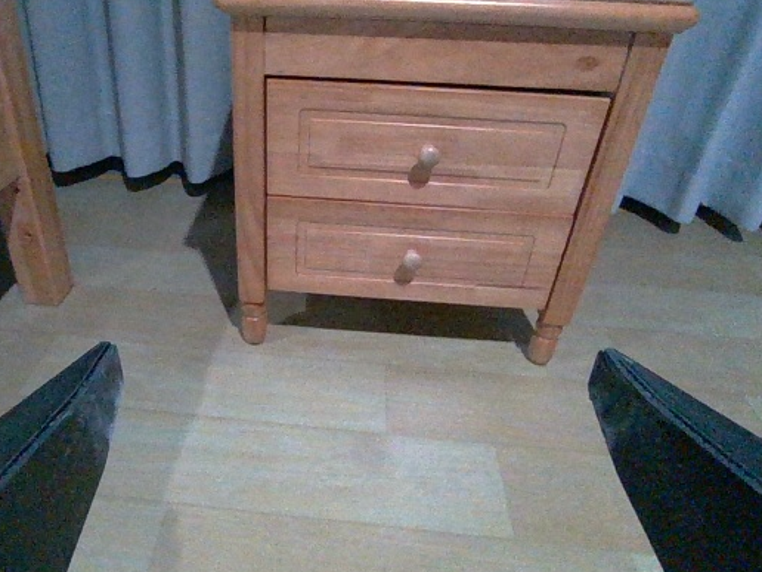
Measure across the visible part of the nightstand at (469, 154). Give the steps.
Real size ≈ 43.0 cm
Endpoints: (234, 138), (626, 166)
Size in the image = √((626 - 234)² + (166 - 138)²) = 393 px
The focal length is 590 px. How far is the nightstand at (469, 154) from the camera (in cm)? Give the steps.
Distance from the camera = focal length · real size / size in the image = 590 · 43.0 / 393 = 64.6 cm
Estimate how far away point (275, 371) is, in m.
0.802
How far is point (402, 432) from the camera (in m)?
0.716
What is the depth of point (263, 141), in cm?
65.6
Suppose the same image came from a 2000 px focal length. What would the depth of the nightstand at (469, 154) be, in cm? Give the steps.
Distance from the camera = focal length · real size / size in the image = 2000 · 43.0 / 393 = 218.8 cm
